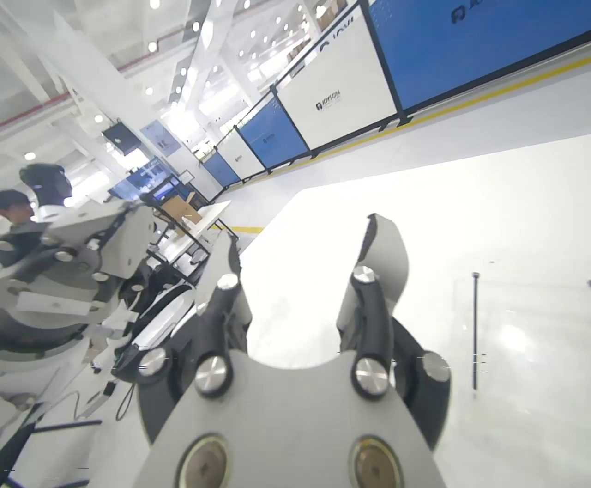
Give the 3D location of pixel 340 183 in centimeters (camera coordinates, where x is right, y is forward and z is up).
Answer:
(11.8, 57.2, 14.0)

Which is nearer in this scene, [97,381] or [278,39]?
[97,381]

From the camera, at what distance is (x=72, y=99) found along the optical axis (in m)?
4.524

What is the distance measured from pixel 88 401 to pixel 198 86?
6.442 meters

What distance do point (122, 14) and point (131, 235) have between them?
7.081 metres

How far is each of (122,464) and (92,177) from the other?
5699mm

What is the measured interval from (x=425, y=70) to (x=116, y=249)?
251.8 centimetres

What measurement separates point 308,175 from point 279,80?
120.8 cm

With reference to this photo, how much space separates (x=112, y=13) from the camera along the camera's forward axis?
13.340 ft

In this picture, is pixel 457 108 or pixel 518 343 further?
pixel 457 108

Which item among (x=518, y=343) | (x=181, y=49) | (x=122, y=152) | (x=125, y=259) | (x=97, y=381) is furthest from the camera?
(x=181, y=49)

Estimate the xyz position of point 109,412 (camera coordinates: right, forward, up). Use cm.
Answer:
(-151.6, 162.5, -142.0)

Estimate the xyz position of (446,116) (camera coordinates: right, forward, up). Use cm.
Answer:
(124.0, 173.7, 99.0)

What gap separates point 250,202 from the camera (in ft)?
10.515

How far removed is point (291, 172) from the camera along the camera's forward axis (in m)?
3.052

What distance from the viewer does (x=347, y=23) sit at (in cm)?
183.1

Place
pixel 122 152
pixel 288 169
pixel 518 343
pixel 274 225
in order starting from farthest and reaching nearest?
pixel 122 152 → pixel 288 169 → pixel 274 225 → pixel 518 343

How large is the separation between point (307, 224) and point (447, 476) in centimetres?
43.5

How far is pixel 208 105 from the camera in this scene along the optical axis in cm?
539.5

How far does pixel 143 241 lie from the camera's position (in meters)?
0.158

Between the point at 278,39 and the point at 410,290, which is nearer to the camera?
the point at 410,290

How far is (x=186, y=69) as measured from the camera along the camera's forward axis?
17.585ft

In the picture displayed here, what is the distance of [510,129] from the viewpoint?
125.5 cm
